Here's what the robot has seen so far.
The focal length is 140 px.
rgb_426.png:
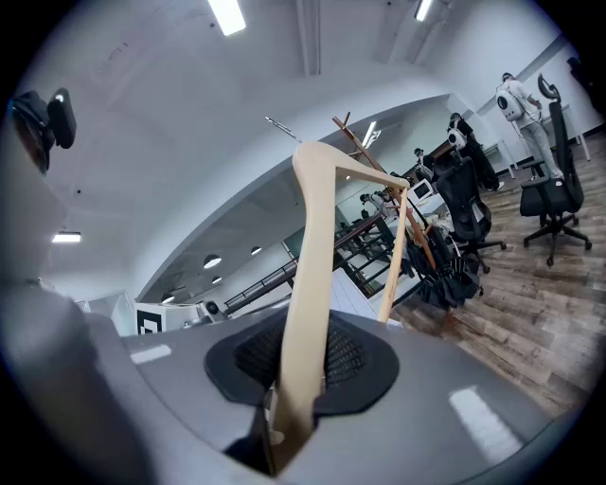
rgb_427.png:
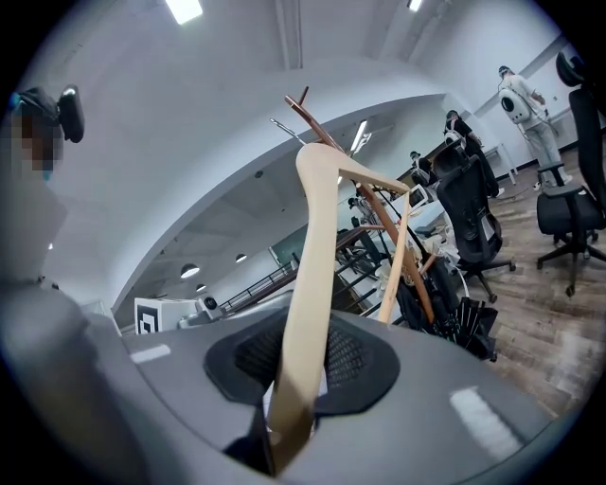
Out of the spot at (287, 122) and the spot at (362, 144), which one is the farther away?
spot at (362, 144)
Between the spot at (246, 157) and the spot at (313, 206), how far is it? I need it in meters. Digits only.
1.54
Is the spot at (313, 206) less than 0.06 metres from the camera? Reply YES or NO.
NO
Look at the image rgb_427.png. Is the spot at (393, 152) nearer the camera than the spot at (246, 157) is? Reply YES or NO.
NO
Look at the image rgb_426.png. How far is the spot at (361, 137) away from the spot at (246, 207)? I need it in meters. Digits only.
4.52
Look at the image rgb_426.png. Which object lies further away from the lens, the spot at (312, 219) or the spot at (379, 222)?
spot at (379, 222)
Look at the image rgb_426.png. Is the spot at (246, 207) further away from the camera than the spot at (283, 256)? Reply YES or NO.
NO
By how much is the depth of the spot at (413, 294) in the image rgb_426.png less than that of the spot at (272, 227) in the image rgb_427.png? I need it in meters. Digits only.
4.93
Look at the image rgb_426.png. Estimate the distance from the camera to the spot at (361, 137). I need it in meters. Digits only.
3.92
